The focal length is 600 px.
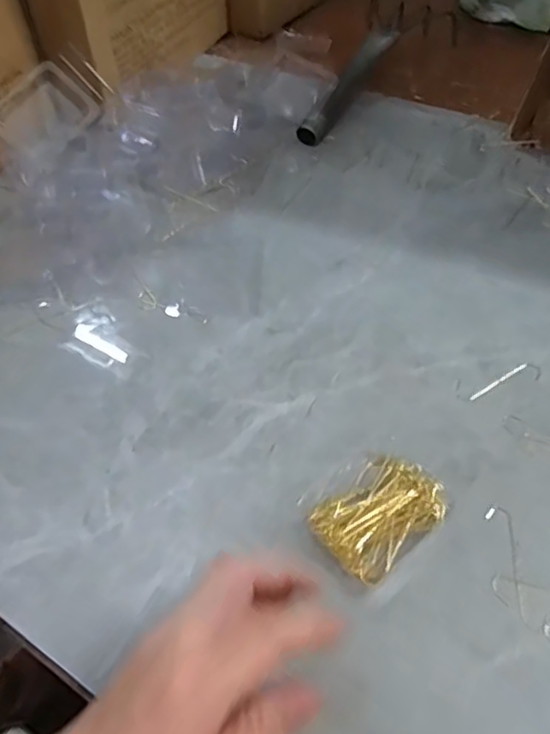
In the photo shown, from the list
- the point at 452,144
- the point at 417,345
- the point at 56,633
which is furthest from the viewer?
the point at 452,144

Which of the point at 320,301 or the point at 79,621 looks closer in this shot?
the point at 79,621

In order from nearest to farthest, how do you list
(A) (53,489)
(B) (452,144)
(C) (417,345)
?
(A) (53,489) → (C) (417,345) → (B) (452,144)

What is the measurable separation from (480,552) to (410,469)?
0.180ft

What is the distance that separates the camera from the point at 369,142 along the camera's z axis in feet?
1.959

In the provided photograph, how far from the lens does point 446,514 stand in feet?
1.225

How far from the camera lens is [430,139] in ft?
1.966

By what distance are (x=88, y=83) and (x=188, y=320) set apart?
0.297m

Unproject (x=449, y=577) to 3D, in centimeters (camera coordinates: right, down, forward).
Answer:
(9.2, 10.7, 35.5)

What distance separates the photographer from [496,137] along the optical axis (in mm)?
604

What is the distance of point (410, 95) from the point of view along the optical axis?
679 mm

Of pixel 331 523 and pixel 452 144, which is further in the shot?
pixel 452 144

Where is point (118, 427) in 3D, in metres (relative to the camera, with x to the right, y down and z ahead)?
(-0.107, 0.037, 0.419)

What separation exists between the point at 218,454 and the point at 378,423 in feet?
0.349

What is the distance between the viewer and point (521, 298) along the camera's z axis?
1.558 feet

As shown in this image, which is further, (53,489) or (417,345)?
(417,345)

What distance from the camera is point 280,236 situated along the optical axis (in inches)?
20.43

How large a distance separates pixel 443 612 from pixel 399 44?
0.653 m

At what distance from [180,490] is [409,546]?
0.137 meters

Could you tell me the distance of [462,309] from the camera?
0.467m

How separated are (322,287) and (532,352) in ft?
0.518

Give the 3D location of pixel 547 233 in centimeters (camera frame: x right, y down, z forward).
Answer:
(23.4, -11.8, 51.7)

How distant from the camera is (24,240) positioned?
1.679 feet
